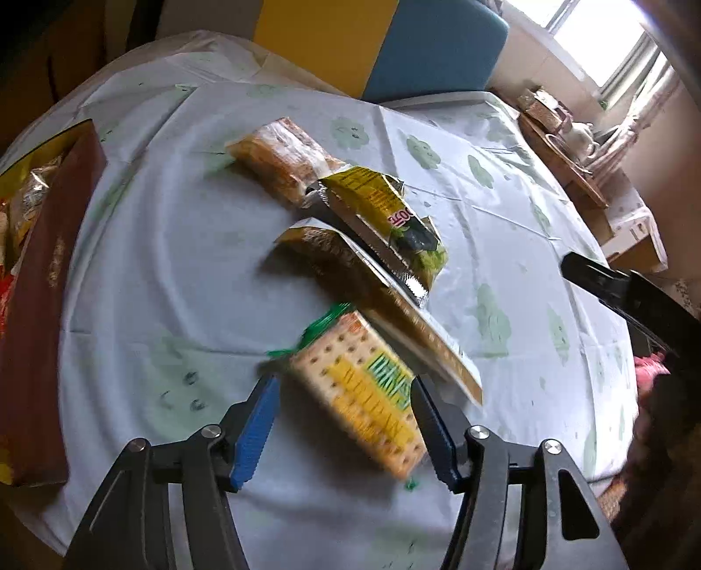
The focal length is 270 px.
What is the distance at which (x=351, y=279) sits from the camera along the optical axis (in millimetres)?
162

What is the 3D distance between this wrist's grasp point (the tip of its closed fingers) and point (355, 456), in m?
0.047

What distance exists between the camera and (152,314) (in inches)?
4.99

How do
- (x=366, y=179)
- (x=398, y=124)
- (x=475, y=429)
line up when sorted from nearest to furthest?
(x=475, y=429) → (x=366, y=179) → (x=398, y=124)

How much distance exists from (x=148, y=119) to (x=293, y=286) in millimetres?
272

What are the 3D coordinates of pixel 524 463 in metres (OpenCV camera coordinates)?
(0.055, 0.047, 0.058)

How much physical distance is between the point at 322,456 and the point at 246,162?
209mm

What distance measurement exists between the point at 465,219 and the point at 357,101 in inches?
8.55

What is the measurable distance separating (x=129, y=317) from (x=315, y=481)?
13.9 centimetres

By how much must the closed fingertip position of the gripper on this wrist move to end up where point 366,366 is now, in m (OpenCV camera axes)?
(0.012, -0.004, 0.005)

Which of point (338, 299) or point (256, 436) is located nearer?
point (256, 436)

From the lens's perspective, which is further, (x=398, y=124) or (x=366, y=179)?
(x=398, y=124)

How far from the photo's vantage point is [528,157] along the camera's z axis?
471 millimetres

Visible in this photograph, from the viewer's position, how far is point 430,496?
13.1cm

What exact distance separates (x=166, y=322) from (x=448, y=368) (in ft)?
0.546

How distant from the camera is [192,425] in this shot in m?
0.113

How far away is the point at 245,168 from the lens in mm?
188

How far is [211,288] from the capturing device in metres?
0.145

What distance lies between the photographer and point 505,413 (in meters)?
0.170

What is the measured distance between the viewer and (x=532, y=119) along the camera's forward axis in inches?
25.58

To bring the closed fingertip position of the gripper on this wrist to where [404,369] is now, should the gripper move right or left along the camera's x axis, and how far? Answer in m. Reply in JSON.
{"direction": "right", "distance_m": 0.033}

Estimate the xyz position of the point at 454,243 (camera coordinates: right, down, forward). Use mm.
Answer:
(100, -57, 225)

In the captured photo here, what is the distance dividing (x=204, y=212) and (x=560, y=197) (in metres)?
0.656

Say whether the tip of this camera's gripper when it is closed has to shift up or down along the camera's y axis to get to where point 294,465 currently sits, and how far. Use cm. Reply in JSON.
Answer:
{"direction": "down", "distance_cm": 4.7}

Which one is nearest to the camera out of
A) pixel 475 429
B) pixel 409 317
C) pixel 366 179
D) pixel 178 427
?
pixel 475 429

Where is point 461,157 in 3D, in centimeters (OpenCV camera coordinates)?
(15.8, -20.1, 30.0)
